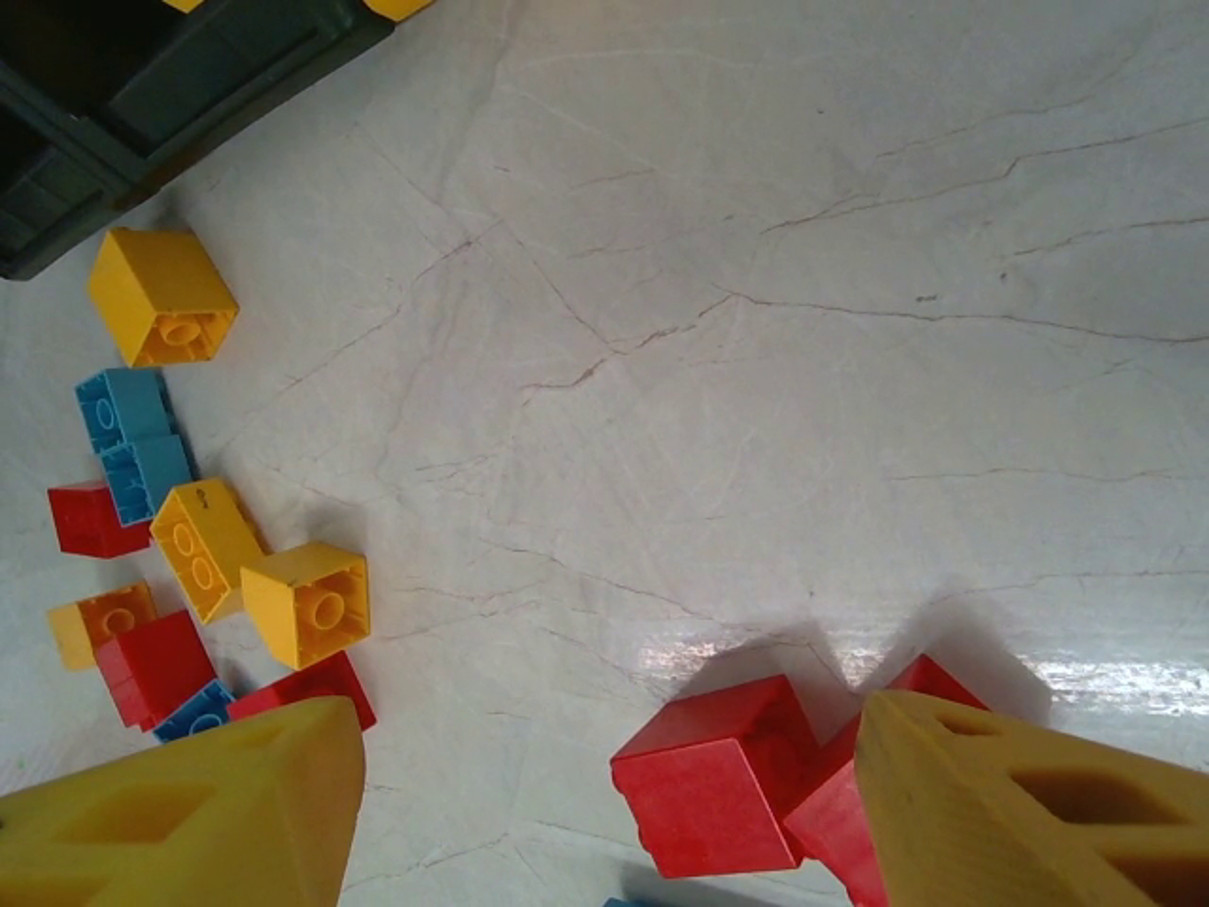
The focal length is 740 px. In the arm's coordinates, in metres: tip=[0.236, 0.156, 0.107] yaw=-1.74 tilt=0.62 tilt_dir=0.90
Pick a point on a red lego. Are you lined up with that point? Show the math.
Red lego: at (711, 775)
Going straight down, the gripper lands at: (825, 541)
Error right in the image ≈ -0.015 m
Error up in the image ≈ -0.048 m
Image right, in the arm's axes = (cos(yaw), sin(yaw)) = (cos(-1.74), sin(-1.74)) = (-0.168, -0.986)
Image up, in the arm's axes = (-sin(yaw), cos(yaw)) = (0.986, -0.168)
Move = error right × image right + error up × image up = -0.015 × (-0.168, -0.986) + (-0.048) × (0.986, -0.168) = (-0.045, 0.023) m
New position = tip + move = (0.236, 0.156) + (-0.045, 0.023) = (0.191, 0.179) m
Distance to move = √((-0.045)² + 0.023²) = 0.051 m
Lined up (within 0.02 m)? 0.051 ≥ 0.02, so no
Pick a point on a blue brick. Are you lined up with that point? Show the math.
Blue brick: at (148, 467)
Going straight down, the gripper lands at: (825, 541)
Error right in the image ≈ -0.265 m
Error up in the image ≈ -0.002 m
Image right, in the arm's axes = (cos(yaw), sin(yaw)) = (cos(-1.74), sin(-1.74)) = (-0.168, -0.986)
Image up, in the arm's axes = (-sin(yaw), cos(yaw)) = (0.986, -0.168)
Move = error right × image right + error up × image up = -0.265 × (-0.168, -0.986) + (-0.002) × (0.986, -0.168) = (0.043, 0.262) m
New position = tip + move = (0.236, 0.156) + (0.043, 0.262) = (0.279, 0.418) m
Distance to move = √(0.043² + 0.262²) = 0.266 m
Lined up (within 0.02 m)? 0.266 ≥ 0.02, so no
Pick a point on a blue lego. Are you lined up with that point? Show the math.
Blue lego: at (123, 401)
Going straight down, the gripper lands at: (825, 541)
Error right in the image ≈ -0.279 m
Error up in the image ≈ 0.024 m
Image right, in the arm's axes = (cos(yaw), sin(yaw)) = (cos(-1.74), sin(-1.74)) = (-0.168, -0.986)
Image up, in the arm's axes = (-sin(yaw), cos(yaw)) = (0.986, -0.168)
Move = error right × image right + error up × image up = -0.279 × (-0.168, -0.986) + 0.024 × (0.986, -0.168) = (0.071, 0.271) m
New position = tip + move = (0.236, 0.156) + (0.071, 0.271) = (0.307, 0.427) m
Distance to move = √(0.071² + 0.271²) = 0.280 m
Lined up (within 0.02 m)? 0.280 ≥ 0.02, so no
